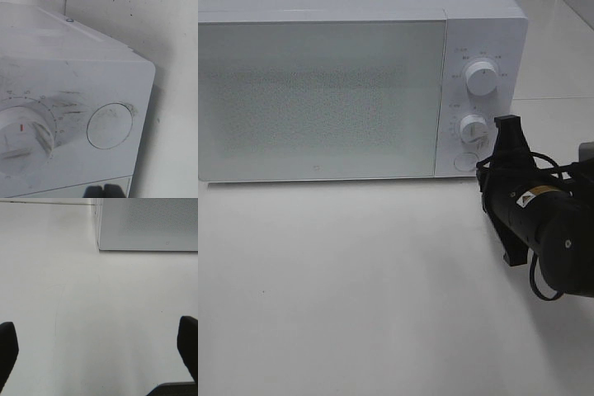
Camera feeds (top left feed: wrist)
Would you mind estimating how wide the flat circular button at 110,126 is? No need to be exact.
3 centimeters
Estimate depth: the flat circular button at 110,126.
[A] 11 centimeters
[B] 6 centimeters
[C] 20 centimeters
C
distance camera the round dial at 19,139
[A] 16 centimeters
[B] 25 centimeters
A
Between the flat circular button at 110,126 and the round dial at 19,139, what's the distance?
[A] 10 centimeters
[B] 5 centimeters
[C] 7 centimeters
C
